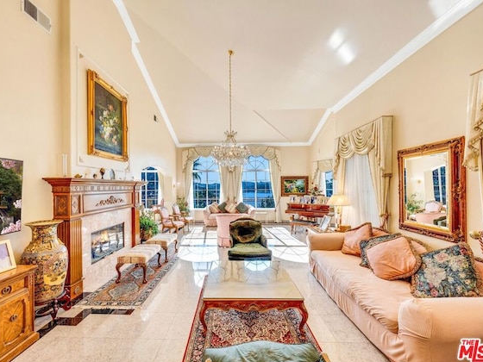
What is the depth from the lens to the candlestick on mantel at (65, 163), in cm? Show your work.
Edge pixels: (64, 153), (64, 176)
True size parallel to the image plane ≈ 33.3 cm
Apparent size = 176 - 153 = 23 px
Focal length ≈ 230 px
Depth = focal length * true size / apparent size = 230 * 33.3 / 23 = 333.0 cm
